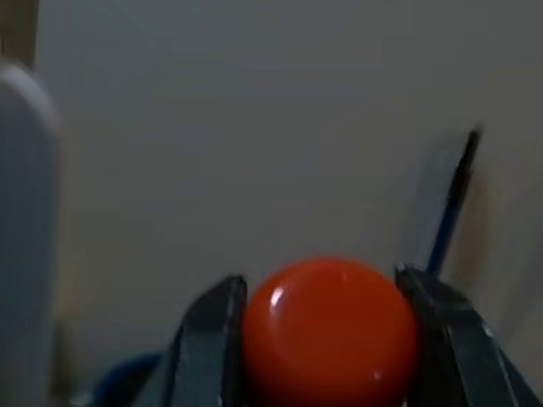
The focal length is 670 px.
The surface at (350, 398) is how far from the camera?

~84mm

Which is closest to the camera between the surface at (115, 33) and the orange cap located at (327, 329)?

the orange cap located at (327, 329)

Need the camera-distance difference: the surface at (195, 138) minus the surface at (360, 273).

~783mm

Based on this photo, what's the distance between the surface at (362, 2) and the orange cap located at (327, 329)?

~770mm

